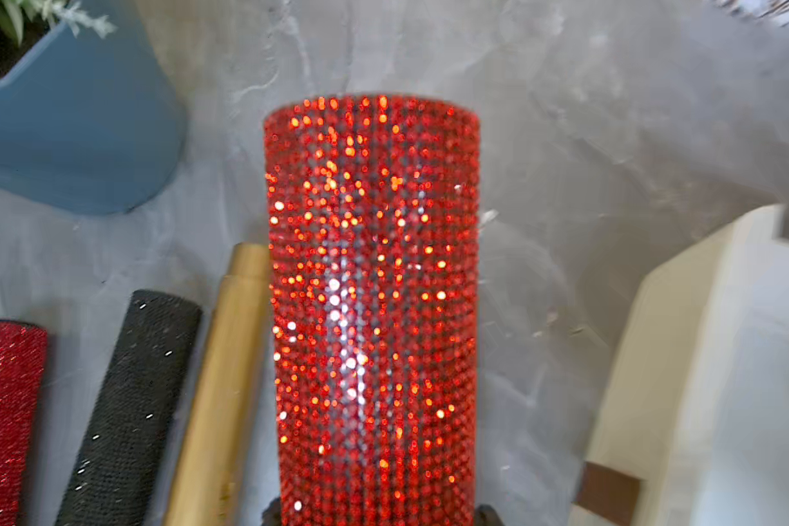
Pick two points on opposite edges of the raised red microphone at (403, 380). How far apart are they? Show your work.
True size ~ 3.6 cm
Opposite edges: (275, 380), (476, 380)
Size in pixels = 476 - 275 = 201 px
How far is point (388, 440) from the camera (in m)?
0.07
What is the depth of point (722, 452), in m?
0.24
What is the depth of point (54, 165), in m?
0.22
